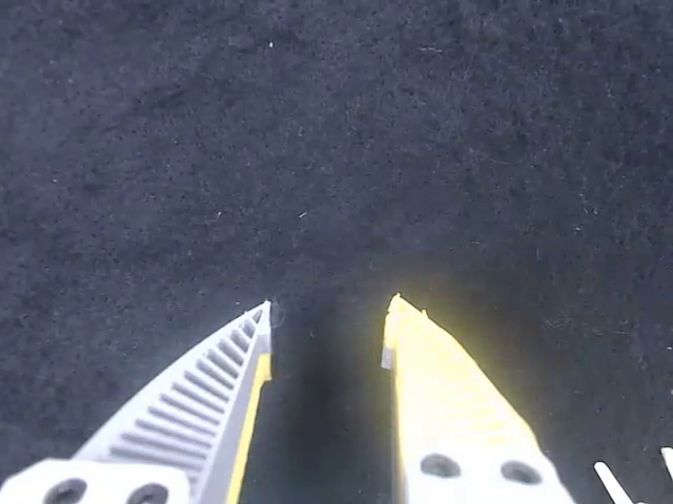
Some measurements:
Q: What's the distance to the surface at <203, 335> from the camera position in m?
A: Close to 0.154m.
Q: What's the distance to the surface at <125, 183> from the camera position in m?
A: Close to 0.149m.
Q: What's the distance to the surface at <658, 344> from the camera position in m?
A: Close to 0.182m.
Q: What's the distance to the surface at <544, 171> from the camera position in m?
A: Close to 0.171m.
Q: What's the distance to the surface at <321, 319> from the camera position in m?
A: Close to 0.161m.
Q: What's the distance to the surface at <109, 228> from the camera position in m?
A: Close to 0.148m.
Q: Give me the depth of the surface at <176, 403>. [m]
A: Estimated at 0.091m.
